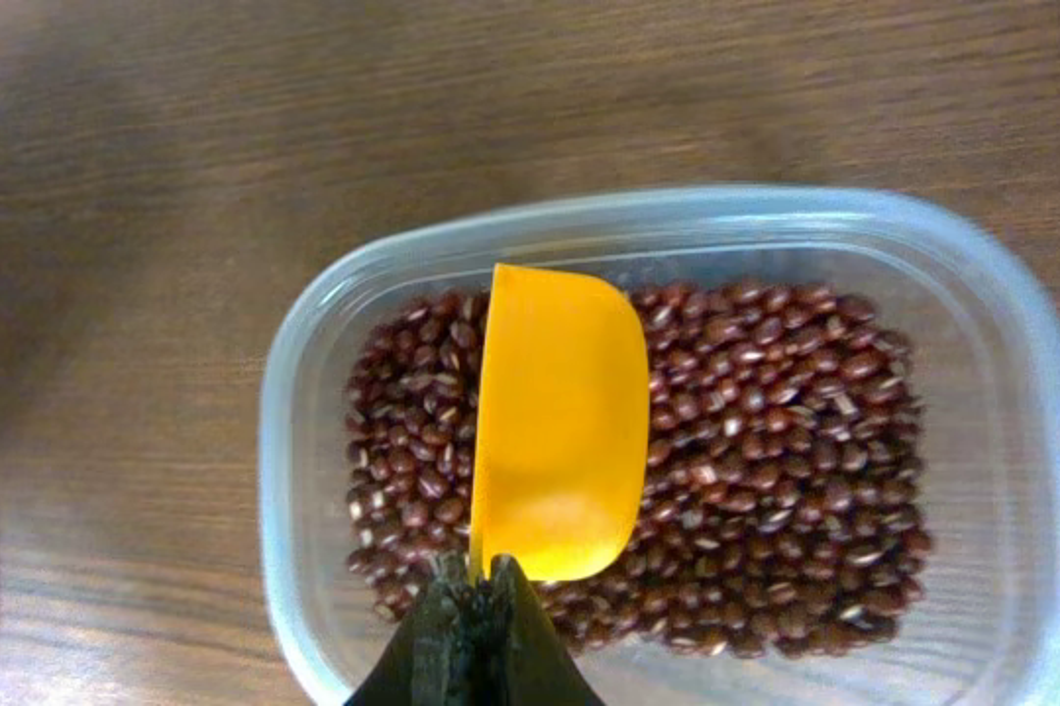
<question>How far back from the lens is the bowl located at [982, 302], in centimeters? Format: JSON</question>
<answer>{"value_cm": 11.5}</answer>
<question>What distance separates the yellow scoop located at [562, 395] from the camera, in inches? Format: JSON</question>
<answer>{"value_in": 4.5}</answer>
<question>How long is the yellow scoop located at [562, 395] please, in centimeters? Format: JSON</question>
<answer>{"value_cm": 5.7}</answer>
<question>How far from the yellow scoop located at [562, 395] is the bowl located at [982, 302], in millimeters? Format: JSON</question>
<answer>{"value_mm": 78}</answer>
